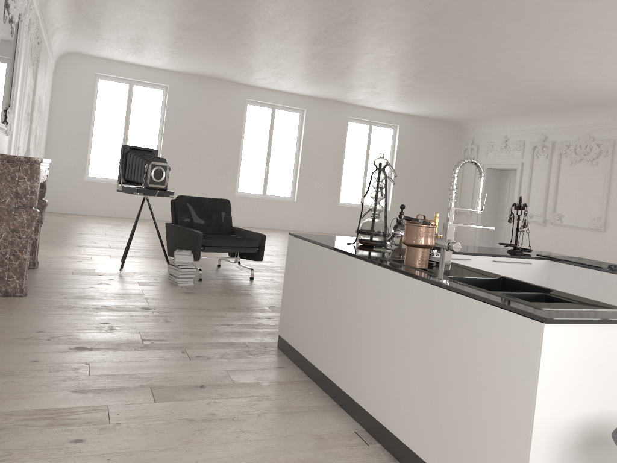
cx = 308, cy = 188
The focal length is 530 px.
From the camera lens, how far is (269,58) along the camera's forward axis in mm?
11005

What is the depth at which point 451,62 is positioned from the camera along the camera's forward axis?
977 cm

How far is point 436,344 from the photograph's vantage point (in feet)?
7.70

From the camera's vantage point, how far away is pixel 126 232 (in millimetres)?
10303

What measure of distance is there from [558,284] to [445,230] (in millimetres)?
2365

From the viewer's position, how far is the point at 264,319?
4.86m

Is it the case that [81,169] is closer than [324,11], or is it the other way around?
[324,11]

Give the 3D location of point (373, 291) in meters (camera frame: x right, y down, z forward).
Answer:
(0.35, 0.55, 2.88)

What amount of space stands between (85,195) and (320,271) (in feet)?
35.8

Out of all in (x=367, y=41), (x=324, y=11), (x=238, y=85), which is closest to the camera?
(x=324, y=11)

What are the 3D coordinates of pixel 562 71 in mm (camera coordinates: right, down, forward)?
(4551, -2103, 9544)

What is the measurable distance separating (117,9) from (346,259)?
24.1ft

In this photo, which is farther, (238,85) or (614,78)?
(238,85)

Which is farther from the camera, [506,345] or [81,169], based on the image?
[81,169]

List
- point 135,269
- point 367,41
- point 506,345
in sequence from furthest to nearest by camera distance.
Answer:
point 367,41, point 135,269, point 506,345

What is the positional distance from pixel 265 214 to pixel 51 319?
419 inches

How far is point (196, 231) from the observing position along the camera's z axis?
6.30m

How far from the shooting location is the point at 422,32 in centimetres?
821

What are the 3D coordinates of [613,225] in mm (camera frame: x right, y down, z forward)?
(6839, 827, 11936)

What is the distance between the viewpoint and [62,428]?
2.48m

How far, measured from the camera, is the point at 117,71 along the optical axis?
13093 mm

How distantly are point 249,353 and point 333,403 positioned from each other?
94 centimetres

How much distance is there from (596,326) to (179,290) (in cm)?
449
